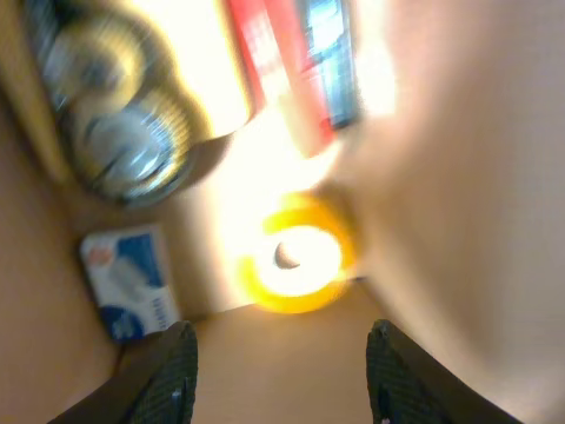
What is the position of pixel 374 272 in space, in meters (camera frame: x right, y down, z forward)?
(0.045, 0.030, 0.187)

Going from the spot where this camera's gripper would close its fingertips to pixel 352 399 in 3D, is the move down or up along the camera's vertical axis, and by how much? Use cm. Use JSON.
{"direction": "down", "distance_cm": 3.3}

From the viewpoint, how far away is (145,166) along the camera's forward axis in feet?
0.476

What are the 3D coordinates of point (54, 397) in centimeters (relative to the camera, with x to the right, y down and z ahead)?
(-7.8, 6.4, 12.9)

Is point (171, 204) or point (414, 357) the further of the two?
point (171, 204)

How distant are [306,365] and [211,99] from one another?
114 millimetres

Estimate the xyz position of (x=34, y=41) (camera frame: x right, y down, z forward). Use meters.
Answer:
(-0.080, -0.055, 0.122)

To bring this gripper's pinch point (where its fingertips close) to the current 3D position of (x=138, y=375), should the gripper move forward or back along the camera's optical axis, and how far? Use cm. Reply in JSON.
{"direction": "back", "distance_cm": 2.8}

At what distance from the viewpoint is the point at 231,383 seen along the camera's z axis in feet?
0.515

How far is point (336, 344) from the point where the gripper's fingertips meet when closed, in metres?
0.076

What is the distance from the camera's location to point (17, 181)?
0.136 meters

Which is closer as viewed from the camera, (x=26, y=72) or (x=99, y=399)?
(x=99, y=399)

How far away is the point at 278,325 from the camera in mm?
184

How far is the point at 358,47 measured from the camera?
14.4 cm

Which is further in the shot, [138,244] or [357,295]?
[357,295]

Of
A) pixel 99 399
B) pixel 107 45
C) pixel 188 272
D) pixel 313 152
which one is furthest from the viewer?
pixel 188 272

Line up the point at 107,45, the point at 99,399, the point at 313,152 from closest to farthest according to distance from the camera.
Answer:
the point at 99,399 < the point at 107,45 < the point at 313,152

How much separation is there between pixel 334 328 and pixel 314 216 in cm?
5.1

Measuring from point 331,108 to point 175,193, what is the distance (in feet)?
0.256

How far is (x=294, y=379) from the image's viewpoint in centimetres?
15.2

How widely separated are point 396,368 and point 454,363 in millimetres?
82

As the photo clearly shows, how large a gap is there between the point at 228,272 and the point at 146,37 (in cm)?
11.2

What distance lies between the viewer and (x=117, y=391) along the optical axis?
0.062m

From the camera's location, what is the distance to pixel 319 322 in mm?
180

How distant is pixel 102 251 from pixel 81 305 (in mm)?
24

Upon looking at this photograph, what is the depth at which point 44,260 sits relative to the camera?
0.141 m

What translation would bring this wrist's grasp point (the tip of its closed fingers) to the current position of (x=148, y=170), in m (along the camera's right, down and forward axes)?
(-0.050, -0.050, 0.051)
